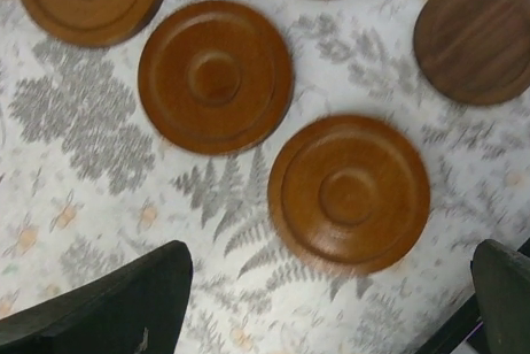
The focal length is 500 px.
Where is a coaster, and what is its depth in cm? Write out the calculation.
Location: (348, 179)
Edge pixels: (269, 194), (429, 194)
Span in the image = 429 - 269 = 160 px
True span ~ 10.7 cm
Distance = focal length * true span / span in the image = 500 * 10.7 / 160 = 33.4 cm
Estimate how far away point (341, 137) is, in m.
0.334
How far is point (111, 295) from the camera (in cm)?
9.9
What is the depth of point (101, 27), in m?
0.349
